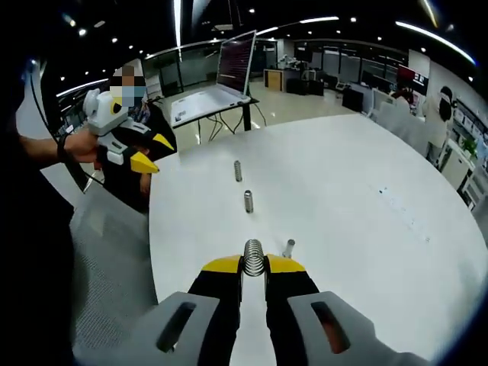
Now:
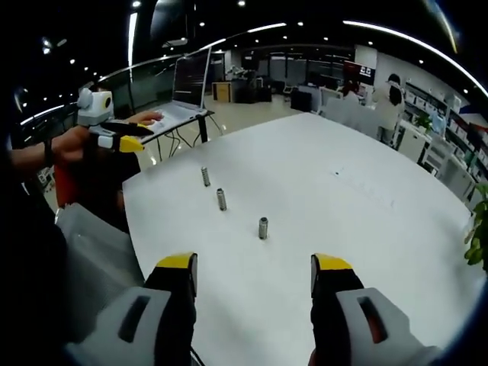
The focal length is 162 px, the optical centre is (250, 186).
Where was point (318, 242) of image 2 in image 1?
[339, 271]
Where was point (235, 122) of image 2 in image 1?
[285, 112]
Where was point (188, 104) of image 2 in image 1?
[232, 89]
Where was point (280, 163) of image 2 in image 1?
[322, 168]
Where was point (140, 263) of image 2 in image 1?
[153, 250]
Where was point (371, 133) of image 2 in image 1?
[420, 148]
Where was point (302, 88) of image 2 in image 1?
[354, 87]
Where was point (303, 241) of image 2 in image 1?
[324, 266]
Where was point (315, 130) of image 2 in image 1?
[364, 136]
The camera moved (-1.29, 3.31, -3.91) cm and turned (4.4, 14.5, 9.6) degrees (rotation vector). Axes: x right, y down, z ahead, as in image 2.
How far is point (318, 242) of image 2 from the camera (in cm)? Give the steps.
In image 1: (339, 271)
Lens distortion: too large to triangulate
Depth by eye ≈ 29.2 cm
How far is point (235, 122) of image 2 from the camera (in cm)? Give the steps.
In image 1: (285, 112)
Lens distortion: too large to triangulate
Depth by eye ≈ 316.3 cm
